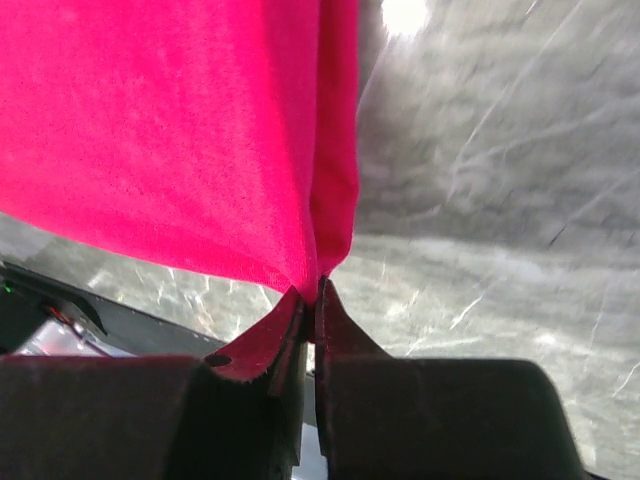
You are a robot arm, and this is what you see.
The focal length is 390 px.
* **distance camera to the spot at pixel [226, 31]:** 10.7 centimetres
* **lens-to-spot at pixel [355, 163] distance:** 13.6 centimetres
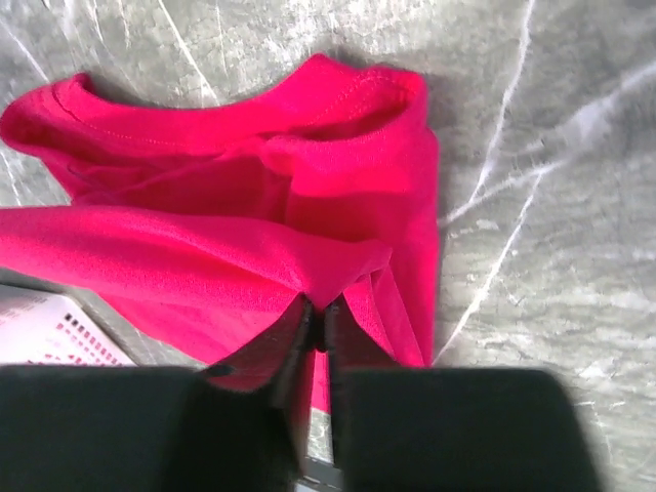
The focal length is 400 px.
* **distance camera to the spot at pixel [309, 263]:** 14.1 centimetres
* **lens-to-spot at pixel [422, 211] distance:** 16.8 centimetres
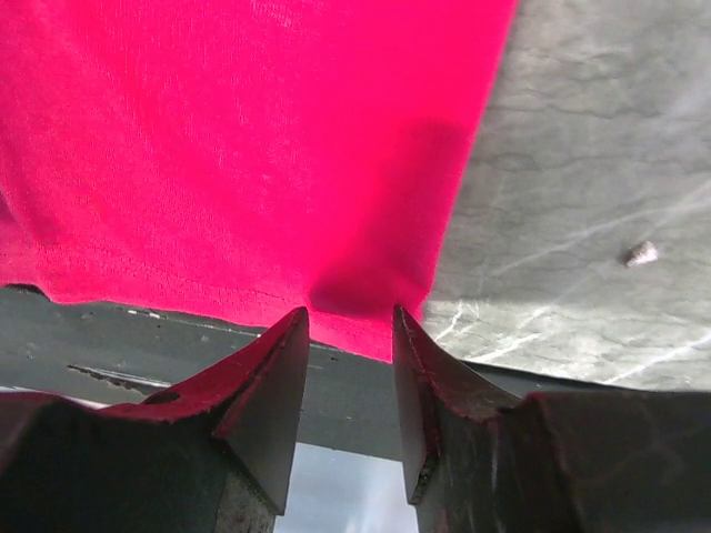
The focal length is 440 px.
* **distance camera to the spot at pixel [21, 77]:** 11.4 centimetres
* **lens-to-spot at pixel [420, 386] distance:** 8.2 centimetres
